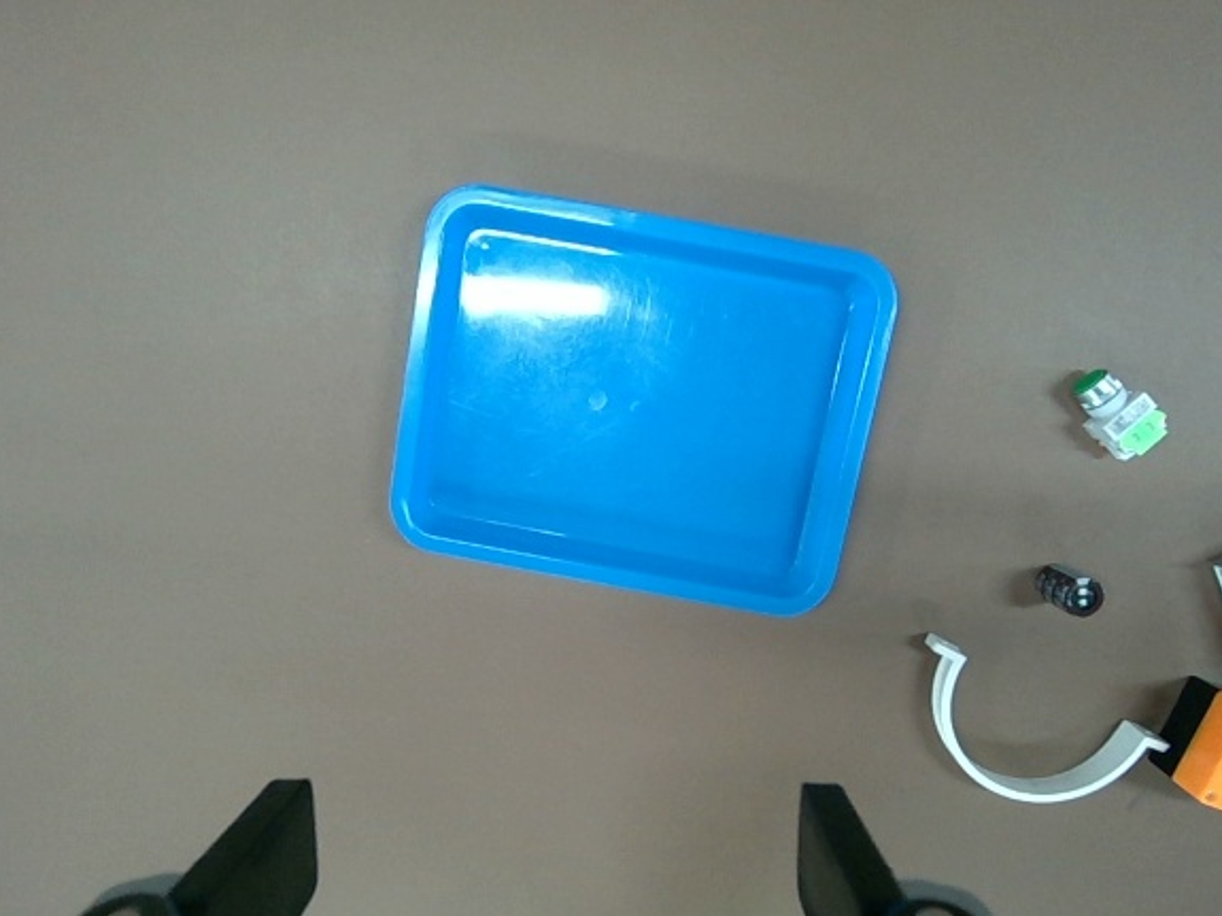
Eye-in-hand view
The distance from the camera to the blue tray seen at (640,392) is 61.4 cm.
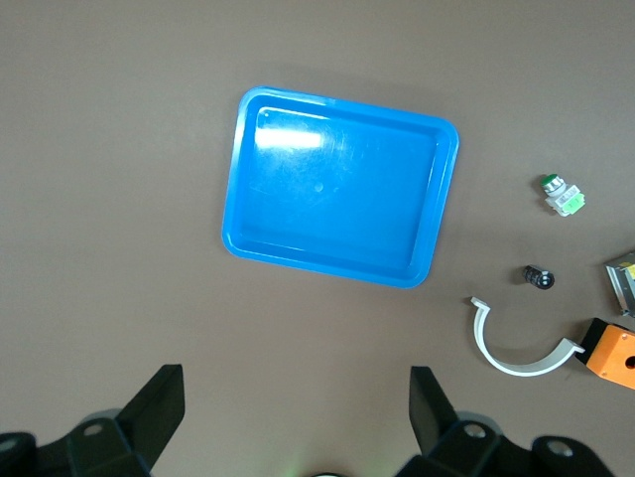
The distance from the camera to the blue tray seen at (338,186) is 61.6 cm.
